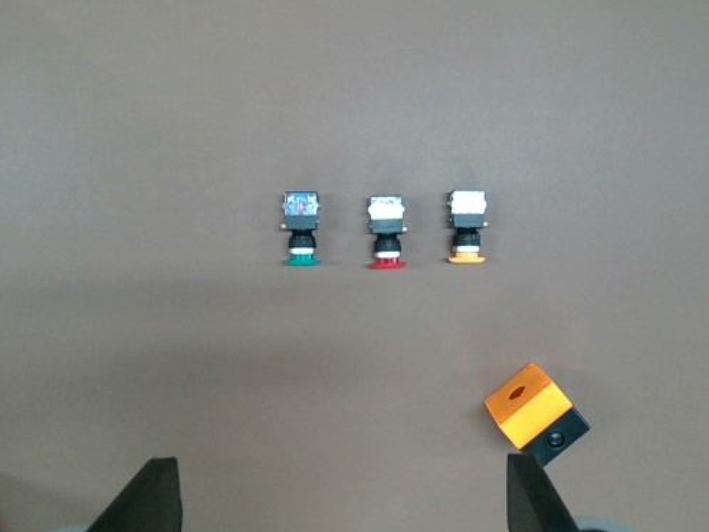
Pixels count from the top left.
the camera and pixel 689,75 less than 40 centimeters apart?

No

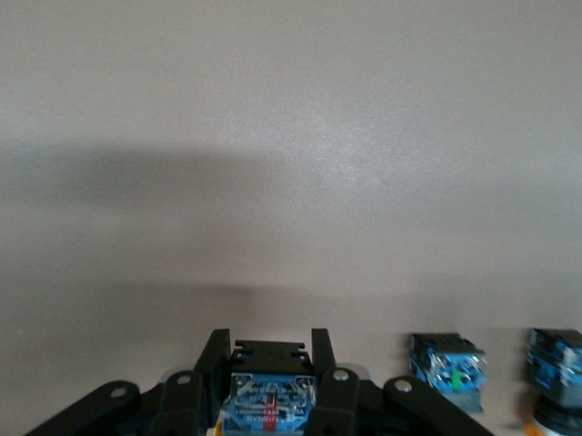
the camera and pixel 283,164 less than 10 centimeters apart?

No

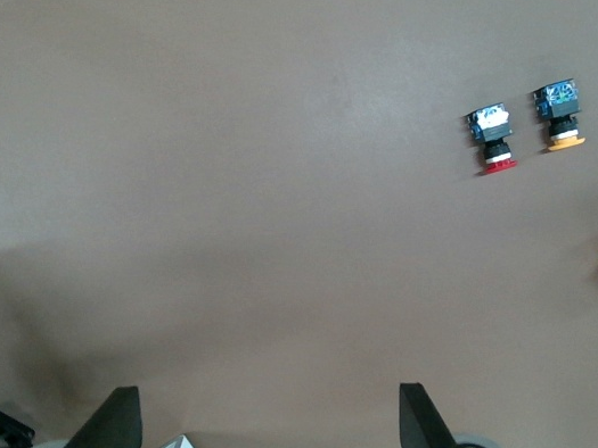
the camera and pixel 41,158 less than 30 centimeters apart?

No

